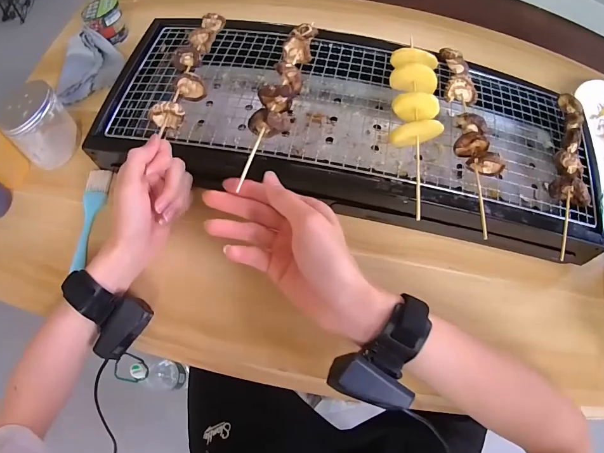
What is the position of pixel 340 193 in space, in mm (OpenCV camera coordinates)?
(38, -32, 380)

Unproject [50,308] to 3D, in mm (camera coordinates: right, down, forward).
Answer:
(-282, 89, 366)

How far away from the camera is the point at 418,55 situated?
0.383 meters

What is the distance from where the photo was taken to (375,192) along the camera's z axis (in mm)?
367

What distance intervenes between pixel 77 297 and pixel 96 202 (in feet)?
0.469

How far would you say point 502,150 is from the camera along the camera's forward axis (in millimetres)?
444

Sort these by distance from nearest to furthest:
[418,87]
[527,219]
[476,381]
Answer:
[476,381]
[527,219]
[418,87]

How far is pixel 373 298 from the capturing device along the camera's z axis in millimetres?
290

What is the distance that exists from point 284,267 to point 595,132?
0.525 meters

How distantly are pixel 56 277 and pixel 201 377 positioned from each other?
267mm

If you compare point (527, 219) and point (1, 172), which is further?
point (1, 172)

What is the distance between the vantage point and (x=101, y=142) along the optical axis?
1.299ft

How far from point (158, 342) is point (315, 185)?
0.731ft

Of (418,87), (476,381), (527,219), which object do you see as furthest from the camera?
(418,87)

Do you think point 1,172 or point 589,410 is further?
point 1,172

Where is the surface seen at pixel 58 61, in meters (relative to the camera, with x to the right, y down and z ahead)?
(-0.406, -0.286, 0.524)

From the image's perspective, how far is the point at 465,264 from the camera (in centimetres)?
39.3

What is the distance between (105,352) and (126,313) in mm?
48

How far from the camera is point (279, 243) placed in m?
0.340

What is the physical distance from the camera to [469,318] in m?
0.362

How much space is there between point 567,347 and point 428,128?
28.6 centimetres

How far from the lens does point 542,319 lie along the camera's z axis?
360mm
